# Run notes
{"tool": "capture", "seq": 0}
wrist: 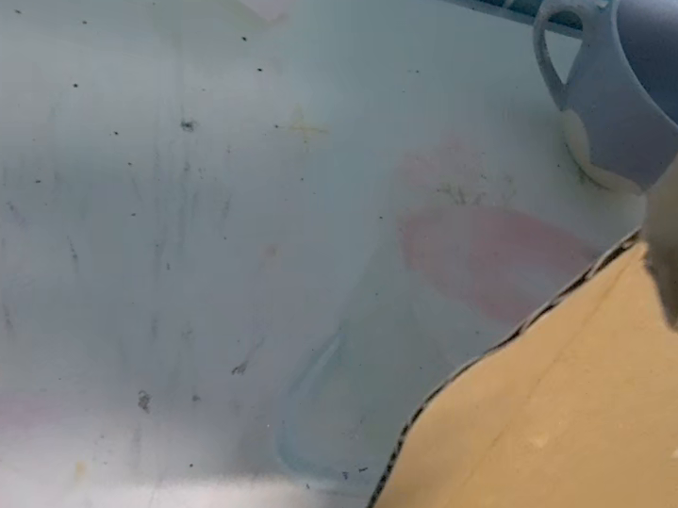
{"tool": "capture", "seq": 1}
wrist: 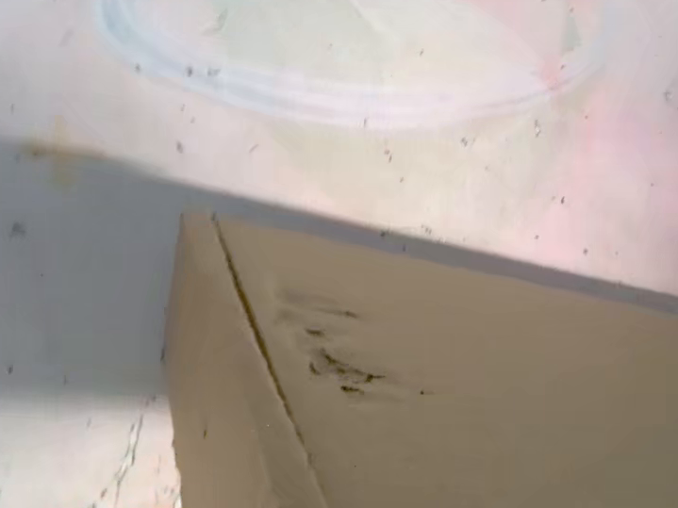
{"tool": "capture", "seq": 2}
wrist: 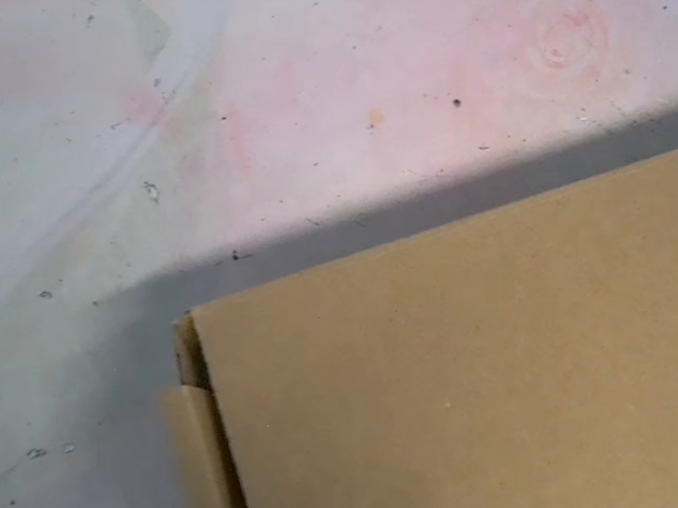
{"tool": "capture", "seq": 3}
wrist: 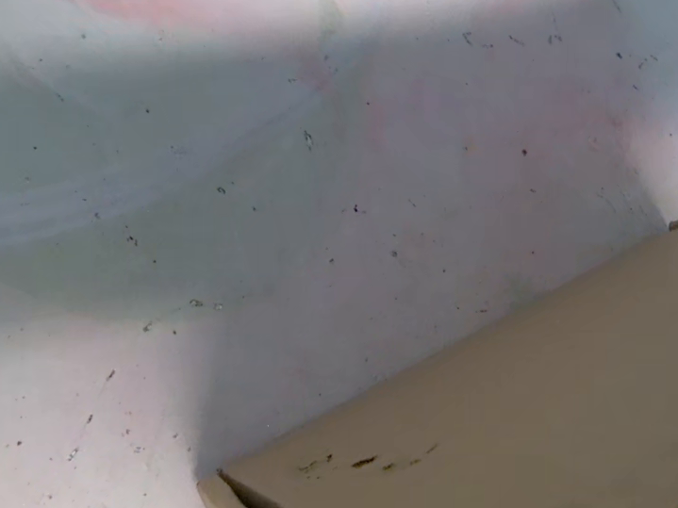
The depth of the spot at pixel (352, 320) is 293mm.
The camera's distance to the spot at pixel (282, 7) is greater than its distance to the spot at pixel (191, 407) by 61mm.
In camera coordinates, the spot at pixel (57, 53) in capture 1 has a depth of 244mm.
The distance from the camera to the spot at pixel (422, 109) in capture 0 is 403mm.
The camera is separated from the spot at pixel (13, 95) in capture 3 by 279mm.
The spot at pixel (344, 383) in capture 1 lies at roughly 131mm from the camera.
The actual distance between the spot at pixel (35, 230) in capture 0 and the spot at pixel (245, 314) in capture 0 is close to 94mm.
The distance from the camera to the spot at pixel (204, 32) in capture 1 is 268mm.
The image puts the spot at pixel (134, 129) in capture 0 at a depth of 329mm.
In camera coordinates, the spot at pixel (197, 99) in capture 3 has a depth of 300mm.
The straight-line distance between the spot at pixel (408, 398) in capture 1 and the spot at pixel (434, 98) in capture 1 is 198mm.
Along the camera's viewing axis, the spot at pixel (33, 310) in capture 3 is 259mm out.
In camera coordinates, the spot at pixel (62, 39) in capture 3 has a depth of 291mm.
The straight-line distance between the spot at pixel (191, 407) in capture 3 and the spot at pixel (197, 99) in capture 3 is 127mm.
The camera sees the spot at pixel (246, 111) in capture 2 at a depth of 250mm.
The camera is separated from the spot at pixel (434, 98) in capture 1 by 305mm.
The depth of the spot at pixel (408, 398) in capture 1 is 133mm.
